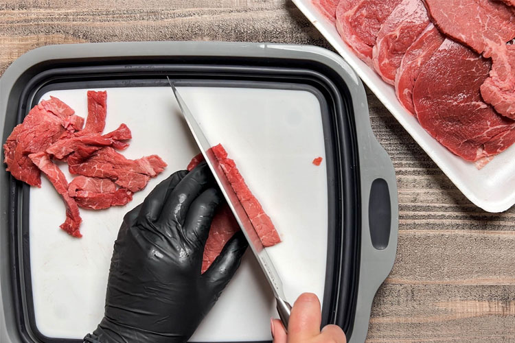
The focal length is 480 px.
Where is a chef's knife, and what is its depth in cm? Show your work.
Pixel: (237, 210)
Endpoints: (167, 77), (286, 328)
Apparent size = √((286 - 167)² + (328 - 77)²) = 278 px
Physical size ≈ 22.2 cm
Distance = focal length × physical size / apparent size = 480 × 22.2 / 278 = 38.3 cm
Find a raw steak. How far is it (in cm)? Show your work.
Pixel: (217, 226)
Endpoints: (200, 154), (215, 258)
Apparent size = √((215 - 200)² + (258 - 154)²) = 105 px
Physical size ≈ 8.8 cm
Distance = focal length × physical size / apparent size = 480 × 8.8 / 105 = 40.2 cm
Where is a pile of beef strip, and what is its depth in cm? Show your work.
Pixel: (79, 155)
Endpoints: (14, 129), (143, 186)
Apparent size = √((143 - 14)² + (186 - 129)²) = 141 px
Physical size ≈ 11.8 cm
Distance = focal length × physical size / apparent size = 480 × 11.8 / 141 = 40.2 cm
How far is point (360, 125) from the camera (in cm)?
39.1
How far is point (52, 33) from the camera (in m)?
0.42
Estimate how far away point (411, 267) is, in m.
0.42
